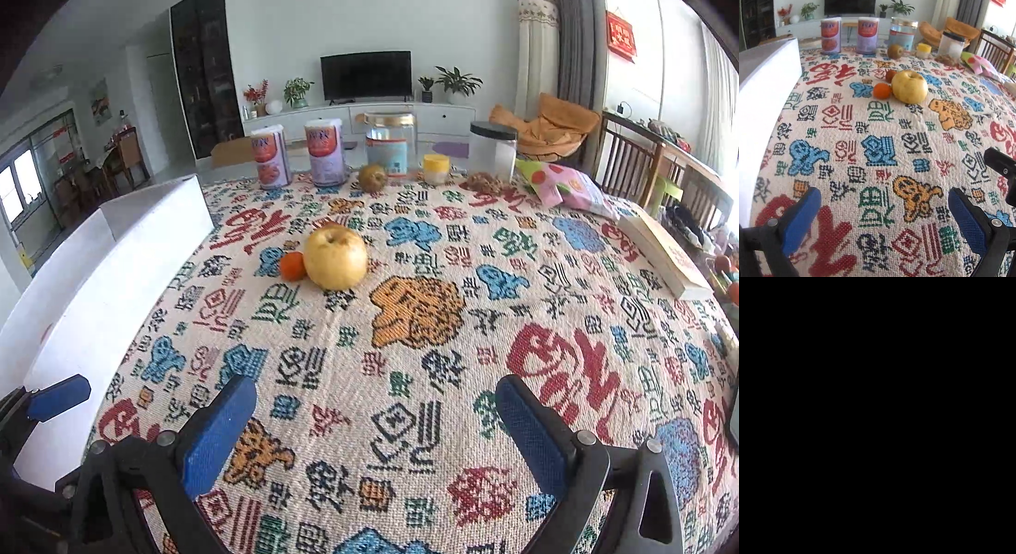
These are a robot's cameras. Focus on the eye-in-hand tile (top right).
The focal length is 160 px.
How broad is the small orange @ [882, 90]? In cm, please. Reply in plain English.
The true width of the small orange @ [882, 90] is 3 centimetres.
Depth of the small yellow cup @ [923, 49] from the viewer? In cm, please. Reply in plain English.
The small yellow cup @ [923, 49] has a depth from the camera of 44 centimetres.
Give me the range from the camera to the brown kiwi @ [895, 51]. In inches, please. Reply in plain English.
The distance between the lens and the brown kiwi @ [895, 51] is 16 inches.
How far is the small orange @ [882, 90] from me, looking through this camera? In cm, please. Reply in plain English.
The camera sees the small orange @ [882, 90] at a depth of 27 centimetres.
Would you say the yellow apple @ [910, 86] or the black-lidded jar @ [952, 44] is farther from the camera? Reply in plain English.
Between the yellow apple @ [910, 86] and the black-lidded jar @ [952, 44], the greater distance from the camera belongs to the black-lidded jar.
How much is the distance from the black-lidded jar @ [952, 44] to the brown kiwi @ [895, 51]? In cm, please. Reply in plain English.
The vector from the black-lidded jar @ [952, 44] to the brown kiwi @ [895, 51] has a length of 21 centimetres.
